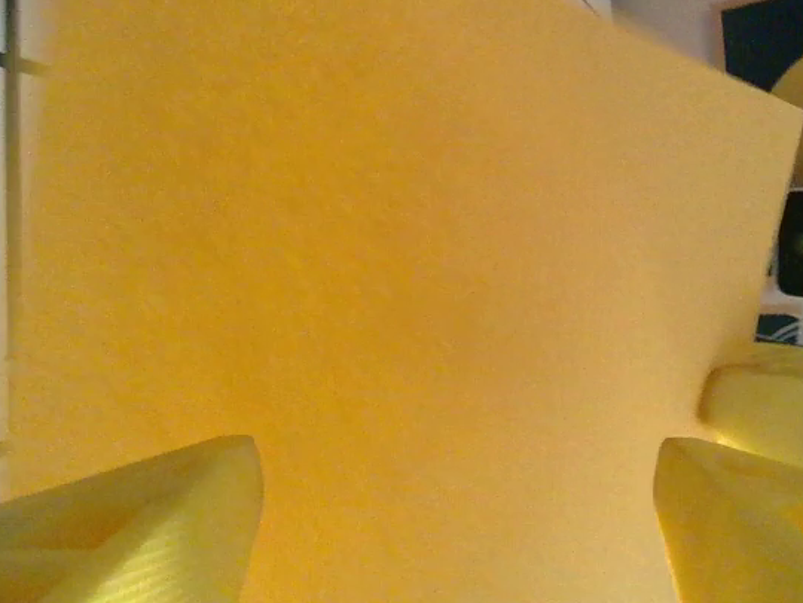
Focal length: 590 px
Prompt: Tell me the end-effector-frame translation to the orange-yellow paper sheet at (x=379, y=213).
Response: left: 0.6 in, up: 1.1 in and forward: 1.5 in

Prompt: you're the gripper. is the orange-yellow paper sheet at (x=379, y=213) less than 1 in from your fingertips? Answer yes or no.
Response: no

